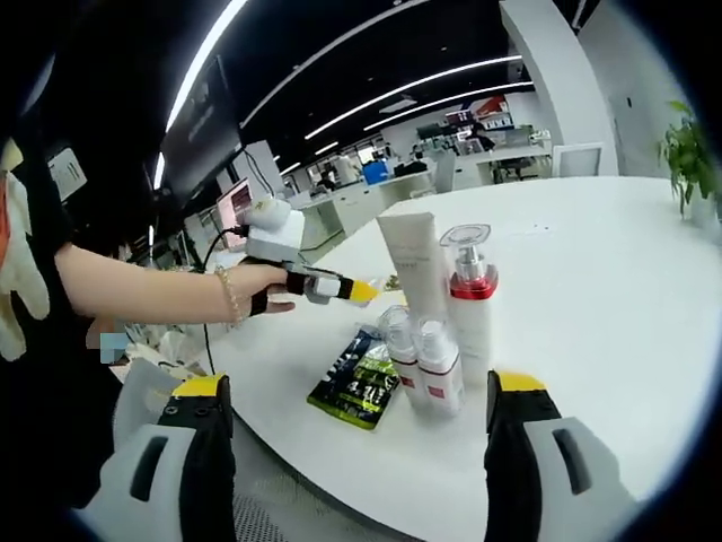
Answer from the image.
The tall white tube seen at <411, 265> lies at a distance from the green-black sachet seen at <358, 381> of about 17.5 centimetres.
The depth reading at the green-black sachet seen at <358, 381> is 28.9 centimetres.
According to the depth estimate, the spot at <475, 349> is 19.1 centimetres from the camera.
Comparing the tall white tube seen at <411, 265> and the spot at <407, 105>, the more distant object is the spot at <407, 105>.
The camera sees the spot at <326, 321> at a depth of 46.0 centimetres.
